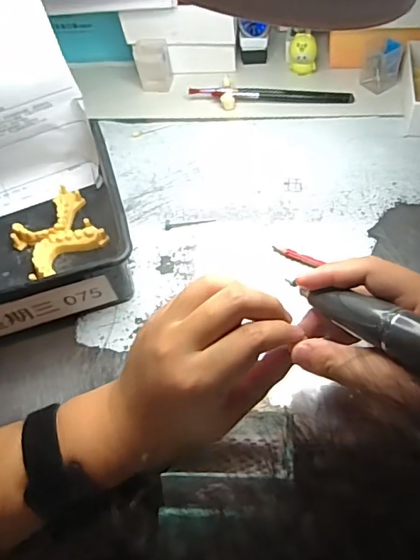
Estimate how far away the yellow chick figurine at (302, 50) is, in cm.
58.1
